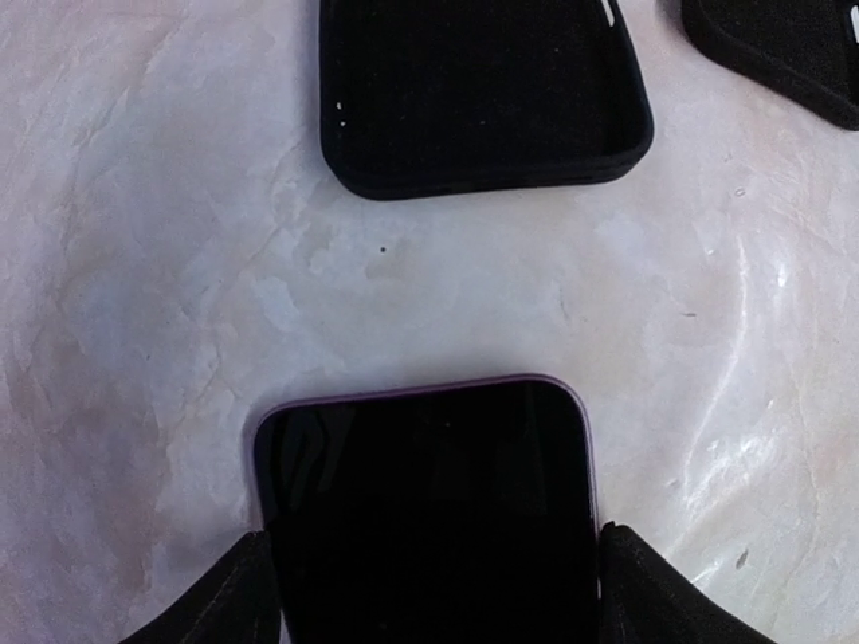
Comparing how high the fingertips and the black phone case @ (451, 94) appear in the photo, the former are lower.
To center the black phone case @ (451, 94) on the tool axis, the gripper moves 0.004m to the right and 0.090m up.
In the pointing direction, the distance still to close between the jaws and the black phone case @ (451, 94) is 0.055m.
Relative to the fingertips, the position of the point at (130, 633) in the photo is lower.
